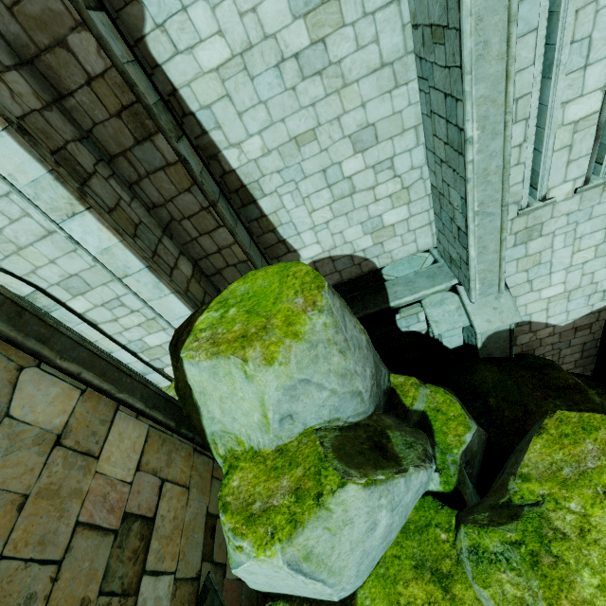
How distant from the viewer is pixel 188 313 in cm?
522

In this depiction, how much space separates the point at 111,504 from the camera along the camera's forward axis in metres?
2.64

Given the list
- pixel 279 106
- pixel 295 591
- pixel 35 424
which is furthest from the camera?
pixel 279 106

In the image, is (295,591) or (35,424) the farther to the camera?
(295,591)

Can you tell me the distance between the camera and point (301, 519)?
268 cm

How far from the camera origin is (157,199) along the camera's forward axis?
484cm

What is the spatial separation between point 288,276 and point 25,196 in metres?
3.32

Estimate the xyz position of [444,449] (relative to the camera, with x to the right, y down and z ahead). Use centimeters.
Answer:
(198, 204, 423)

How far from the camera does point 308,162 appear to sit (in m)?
5.34

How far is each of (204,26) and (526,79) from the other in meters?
4.28

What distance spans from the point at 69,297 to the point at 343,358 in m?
4.84

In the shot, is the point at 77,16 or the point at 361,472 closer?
the point at 361,472

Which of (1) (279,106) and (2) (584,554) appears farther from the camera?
(1) (279,106)

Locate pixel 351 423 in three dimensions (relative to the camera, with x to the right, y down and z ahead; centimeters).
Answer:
(58, 143, 359)

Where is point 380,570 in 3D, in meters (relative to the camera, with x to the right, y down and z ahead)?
(0.86, 2.98, 3.37)

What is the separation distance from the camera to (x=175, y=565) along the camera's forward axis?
3.01 metres

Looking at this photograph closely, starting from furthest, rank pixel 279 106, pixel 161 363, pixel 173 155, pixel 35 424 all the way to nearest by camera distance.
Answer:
pixel 161 363 → pixel 279 106 → pixel 173 155 → pixel 35 424

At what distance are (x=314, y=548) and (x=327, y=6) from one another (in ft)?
20.5

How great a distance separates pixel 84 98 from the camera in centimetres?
388

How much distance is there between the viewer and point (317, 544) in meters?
2.73

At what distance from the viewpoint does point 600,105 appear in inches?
166

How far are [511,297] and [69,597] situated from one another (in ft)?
22.9

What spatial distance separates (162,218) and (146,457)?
3.66 meters
